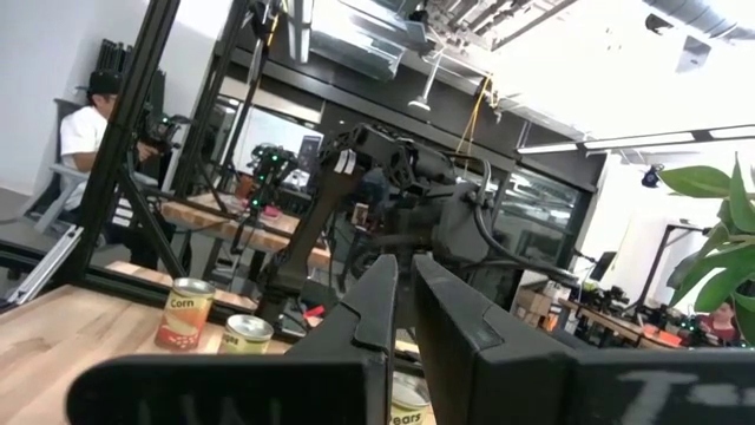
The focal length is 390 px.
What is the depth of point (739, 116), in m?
3.497
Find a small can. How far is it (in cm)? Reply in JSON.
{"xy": [192, 293], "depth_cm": 59.2}
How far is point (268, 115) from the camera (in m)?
5.038
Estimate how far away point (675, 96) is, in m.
3.626
